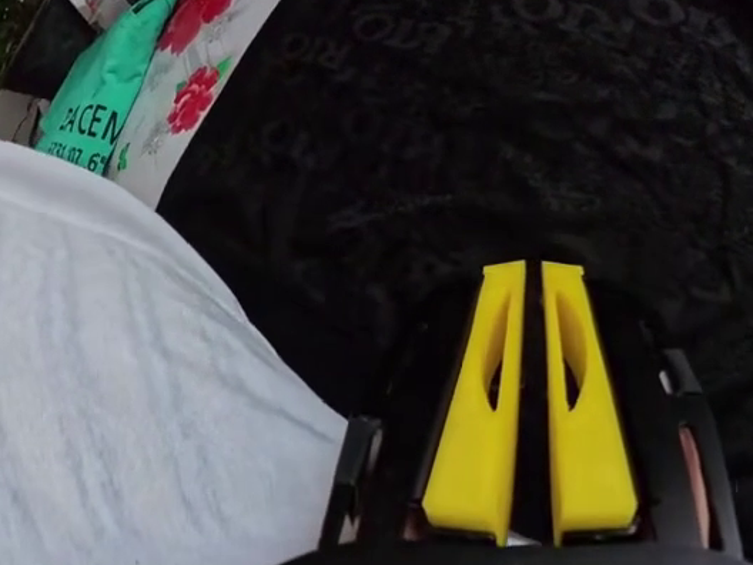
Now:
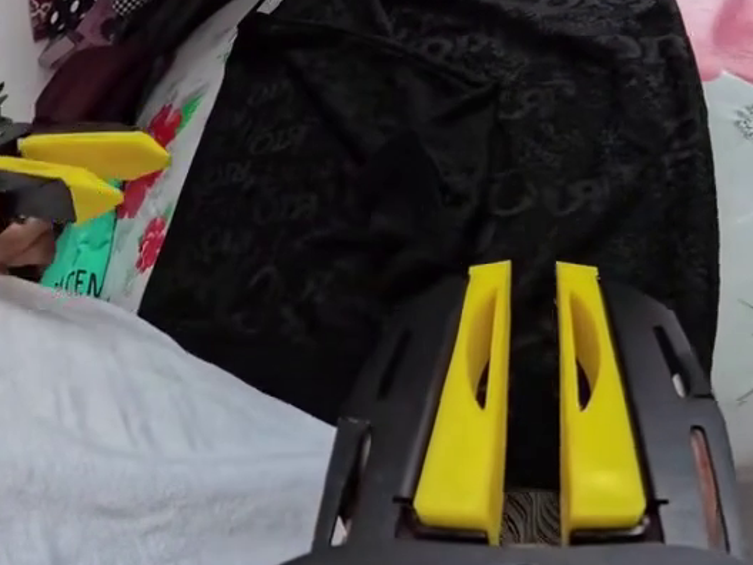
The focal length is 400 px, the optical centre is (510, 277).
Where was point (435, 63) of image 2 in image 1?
[655, 31]
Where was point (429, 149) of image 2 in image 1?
[627, 156]
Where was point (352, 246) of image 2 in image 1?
[488, 244]
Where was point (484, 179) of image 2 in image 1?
[686, 236]
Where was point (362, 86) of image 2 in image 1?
[545, 10]
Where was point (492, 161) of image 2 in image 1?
[702, 218]
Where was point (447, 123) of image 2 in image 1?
[658, 130]
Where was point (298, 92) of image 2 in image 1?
out of view
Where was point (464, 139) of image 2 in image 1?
[675, 165]
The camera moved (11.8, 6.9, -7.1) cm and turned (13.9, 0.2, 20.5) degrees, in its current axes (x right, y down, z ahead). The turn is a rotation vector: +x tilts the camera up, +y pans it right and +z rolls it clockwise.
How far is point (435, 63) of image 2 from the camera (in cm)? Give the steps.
Match in image 1: (655, 31)
Lens distortion: too large to triangulate
Estimated depth ≈ 35.0 cm
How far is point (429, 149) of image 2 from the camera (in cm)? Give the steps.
Match in image 1: (627, 156)
Lens distortion: small
With the camera's turn undone = (627, 156) rotated by (-13.9, -0.2, -20.5) degrees = (589, 224)
Parallax in x = 589 − 429 = 160 px
Pixels from centre = 589 − 510 = 79 px
Depth = (focal length × move right − pixels from centre × move ahead) / parallax = (400 × 11.8 − 79 × (-7.1)) / 160 = (4720 − (-560.9)) / 160 = 5280.9 / 160 = 33.0 cm
